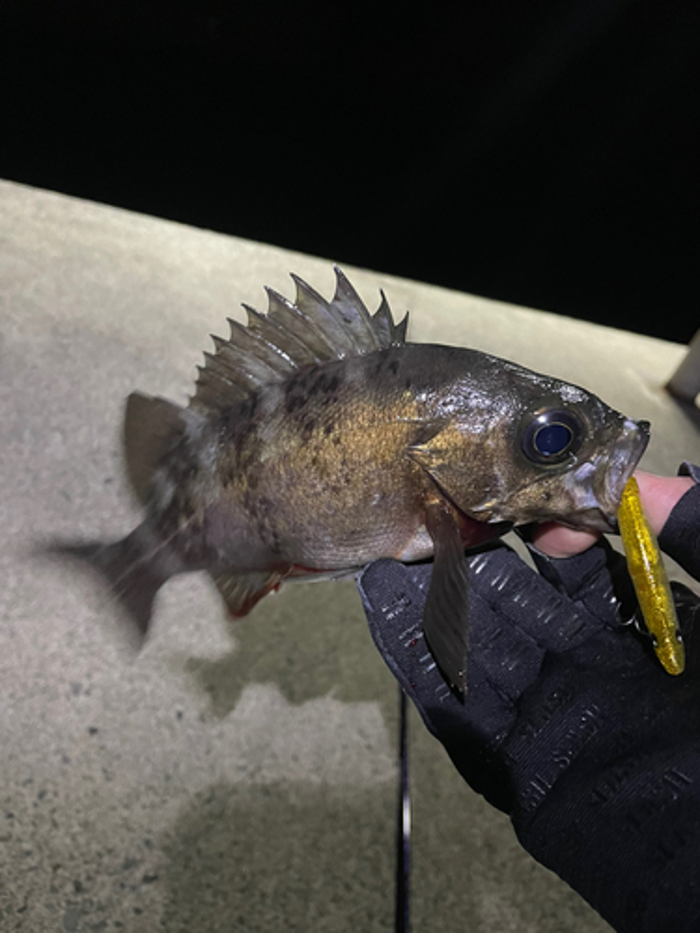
Estimate how far from the lens the yellow soft plastic lure at pixel 650,579 is. Give it in centimeters.
17.7

Could you tell me how far apart the yellow soft plastic lure at pixel 650,579 and the fish at pixel 355,459 really are, in centimeters?
7.6

How far is the fish at pixel 355,459 from me, looking through this camera, in centimeters?
18.6

what is distance of the spot at pixel 79,611 to the camera
Give it in centimeters.
24.5

Distance of the spot at pixel 424,680 relative to the spot at pixel 413,364, in centimeters?
8.1

Tell me the distance from the viewpoint to the spot at pixel 413,364. Give it in centimeters.
18.7

Can you measure the spot at pixel 570,721 to the spot at pixel 79,611, in centimeters?
15.7

What's the camera depth reading for the spot at pixel 570,721, in centimeters?
19.0

